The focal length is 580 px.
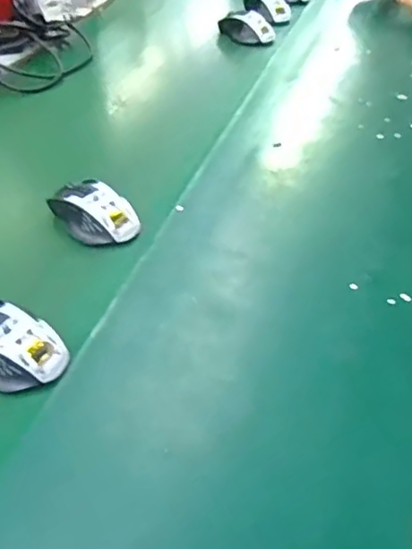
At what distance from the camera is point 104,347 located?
52.0 centimetres

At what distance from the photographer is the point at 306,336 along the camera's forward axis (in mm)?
531

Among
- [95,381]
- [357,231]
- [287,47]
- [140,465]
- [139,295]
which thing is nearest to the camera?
[140,465]

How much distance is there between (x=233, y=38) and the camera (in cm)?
107.7

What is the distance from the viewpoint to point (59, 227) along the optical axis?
2.220 feet

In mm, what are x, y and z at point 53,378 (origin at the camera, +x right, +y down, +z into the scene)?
(-132, 90, 494)

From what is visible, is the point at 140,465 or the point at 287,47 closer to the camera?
the point at 140,465

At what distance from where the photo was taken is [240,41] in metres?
1.08

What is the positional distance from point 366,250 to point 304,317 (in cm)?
13.1

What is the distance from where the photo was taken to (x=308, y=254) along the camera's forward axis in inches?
24.43

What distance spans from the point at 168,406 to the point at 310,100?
0.59 meters

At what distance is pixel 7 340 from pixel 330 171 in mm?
461

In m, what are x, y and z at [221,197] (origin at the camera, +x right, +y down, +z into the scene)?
(0.018, -0.091, 0.694)

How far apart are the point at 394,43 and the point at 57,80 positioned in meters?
0.60

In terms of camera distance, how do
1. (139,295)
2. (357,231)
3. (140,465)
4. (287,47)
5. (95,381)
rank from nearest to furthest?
(140,465)
(95,381)
(139,295)
(357,231)
(287,47)

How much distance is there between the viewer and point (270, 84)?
95.1cm

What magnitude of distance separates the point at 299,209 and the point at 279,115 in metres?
0.22

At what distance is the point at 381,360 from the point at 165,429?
0.663 feet

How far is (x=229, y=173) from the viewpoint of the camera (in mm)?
732

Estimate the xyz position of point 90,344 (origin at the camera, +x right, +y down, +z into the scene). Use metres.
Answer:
(-0.105, 0.064, 0.522)

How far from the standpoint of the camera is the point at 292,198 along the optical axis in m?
0.71

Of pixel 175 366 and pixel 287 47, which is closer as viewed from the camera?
pixel 175 366

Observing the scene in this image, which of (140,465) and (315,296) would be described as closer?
(140,465)
